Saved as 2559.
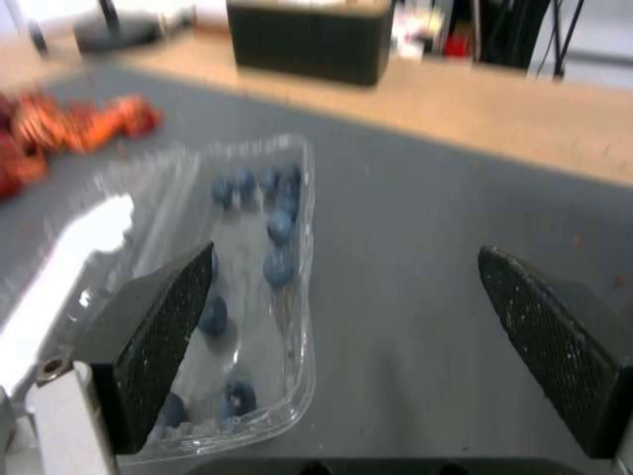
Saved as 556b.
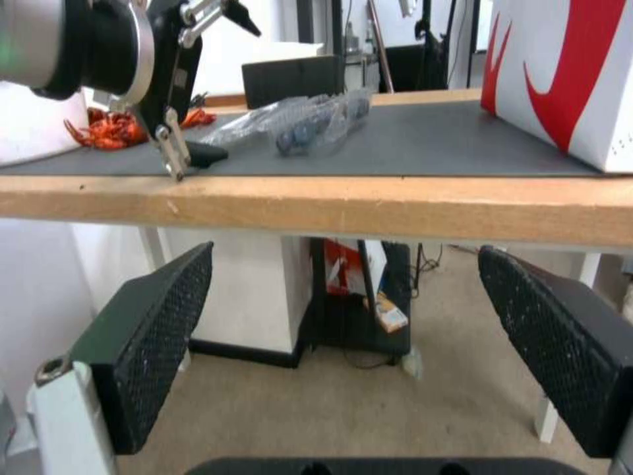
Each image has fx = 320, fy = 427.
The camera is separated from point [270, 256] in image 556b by 113 cm.
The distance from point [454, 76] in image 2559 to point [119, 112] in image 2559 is 45 cm.
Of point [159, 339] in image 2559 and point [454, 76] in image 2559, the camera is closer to point [159, 339] in image 2559.
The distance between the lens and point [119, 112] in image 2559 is 36 cm.
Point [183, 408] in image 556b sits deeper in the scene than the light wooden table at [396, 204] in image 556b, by 90 cm.
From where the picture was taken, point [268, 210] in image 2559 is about 28 cm away.
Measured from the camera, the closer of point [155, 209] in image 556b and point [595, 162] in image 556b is point [595, 162] in image 556b.
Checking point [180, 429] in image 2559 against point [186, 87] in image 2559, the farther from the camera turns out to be point [186, 87] in image 2559.
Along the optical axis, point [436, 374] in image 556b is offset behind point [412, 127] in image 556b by 72 cm.
